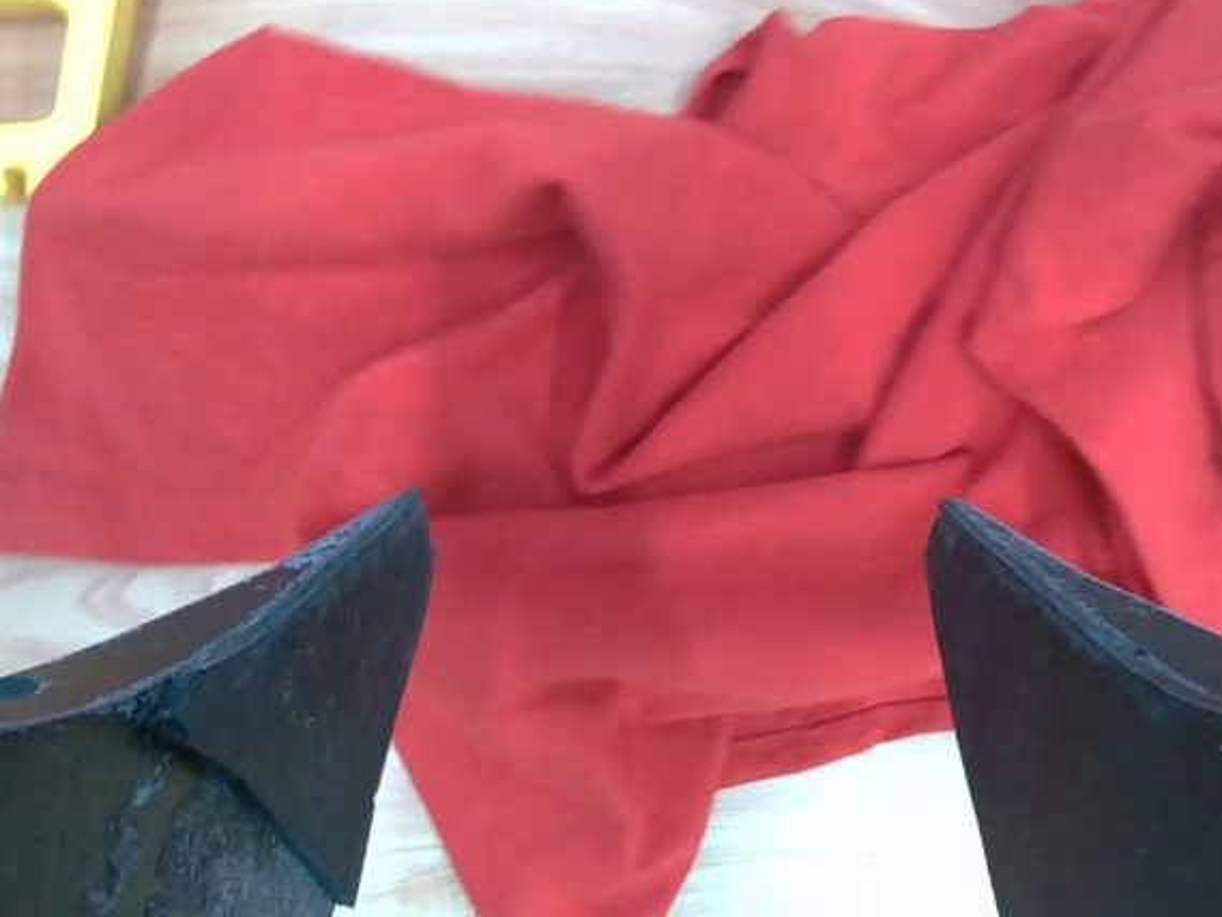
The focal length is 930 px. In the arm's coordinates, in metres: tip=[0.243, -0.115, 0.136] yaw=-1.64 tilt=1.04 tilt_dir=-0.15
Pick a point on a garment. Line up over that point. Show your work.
Garment: pixel (988, 267)
Spot straight below the gripper: (627, 526)
Gap right in the image ≈ 0.098 m
Gap up in the image ≈ 0.072 m
Image right, in the arm's axes = (cos(yaw), sin(yaw)) = (cos(-1.64), sin(-1.64)) = (-0.069, -0.998)
Image up, in the arm's axes = (-sin(yaw), cos(yaw)) = (0.998, -0.069)
Move = gap right * image right + gap up * image up = 0.098 * (-0.069, -0.998) + 0.072 * (0.998, -0.069) = (0.065, -0.103) m
Goal = tip + move = (0.243, -0.115) + (0.065, -0.103) = (0.308, -0.218) m
Length of the move = sqrt(0.065^2 + (-0.103)^2) = 0.122 m
Lined up already (within 0.02 m)? 0.122 >= 0.02, so no
